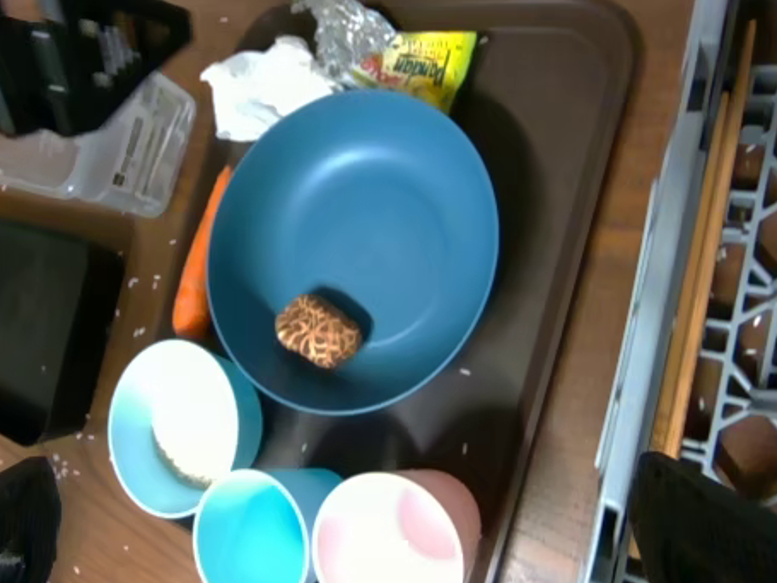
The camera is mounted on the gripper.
Which side, left or right, should the arm veer to avoid clipping the light-blue cup at (x=260, y=506)?
right
In the image, which direction should the light-blue cup at (x=260, y=506) be nudged to increase its distance from the pink-inside cup at (x=397, y=520), right or left?
left
